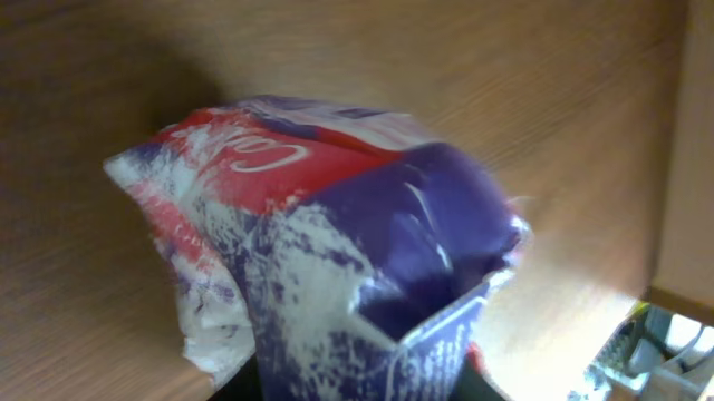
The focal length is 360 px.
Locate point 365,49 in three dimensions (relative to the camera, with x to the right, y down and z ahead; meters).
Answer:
(0.006, -0.075, 0.182)

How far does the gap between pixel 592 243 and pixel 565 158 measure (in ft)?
0.452

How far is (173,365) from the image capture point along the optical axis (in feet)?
0.530

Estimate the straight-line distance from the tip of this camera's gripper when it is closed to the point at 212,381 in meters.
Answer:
0.116

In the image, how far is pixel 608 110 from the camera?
0.347 m

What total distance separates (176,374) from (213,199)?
0.124 metres

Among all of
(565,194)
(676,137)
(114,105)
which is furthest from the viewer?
(676,137)

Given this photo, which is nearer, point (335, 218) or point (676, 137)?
point (335, 218)

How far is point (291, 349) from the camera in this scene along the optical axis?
61mm

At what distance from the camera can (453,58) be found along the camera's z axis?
0.217 m

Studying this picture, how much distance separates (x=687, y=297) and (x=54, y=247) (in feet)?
2.483

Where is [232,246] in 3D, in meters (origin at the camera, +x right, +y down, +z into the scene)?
(-0.024, 0.010, 0.072)

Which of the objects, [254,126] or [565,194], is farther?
[565,194]

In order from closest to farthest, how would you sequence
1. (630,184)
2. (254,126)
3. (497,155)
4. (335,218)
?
1. (335,218)
2. (254,126)
3. (497,155)
4. (630,184)

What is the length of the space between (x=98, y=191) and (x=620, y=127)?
17.58 inches

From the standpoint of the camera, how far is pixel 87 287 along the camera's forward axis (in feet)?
0.447

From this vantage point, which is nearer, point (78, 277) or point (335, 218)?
point (335, 218)

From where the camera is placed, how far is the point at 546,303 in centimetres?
36.1

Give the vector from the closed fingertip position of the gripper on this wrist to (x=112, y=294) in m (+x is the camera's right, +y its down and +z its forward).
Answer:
(-0.095, 0.003, 0.047)

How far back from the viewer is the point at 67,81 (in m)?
0.120

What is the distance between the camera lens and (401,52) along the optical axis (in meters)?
0.195

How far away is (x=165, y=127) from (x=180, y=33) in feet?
0.118

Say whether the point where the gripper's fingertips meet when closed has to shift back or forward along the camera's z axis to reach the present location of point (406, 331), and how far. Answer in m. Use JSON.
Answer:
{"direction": "back", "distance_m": 0.034}

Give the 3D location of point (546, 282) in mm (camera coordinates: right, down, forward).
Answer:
(187, 81, 351)

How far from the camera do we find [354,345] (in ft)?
0.190

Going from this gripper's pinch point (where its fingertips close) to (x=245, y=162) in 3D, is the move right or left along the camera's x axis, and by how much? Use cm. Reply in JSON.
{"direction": "left", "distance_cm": 2.4}

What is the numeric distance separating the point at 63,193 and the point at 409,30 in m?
0.174
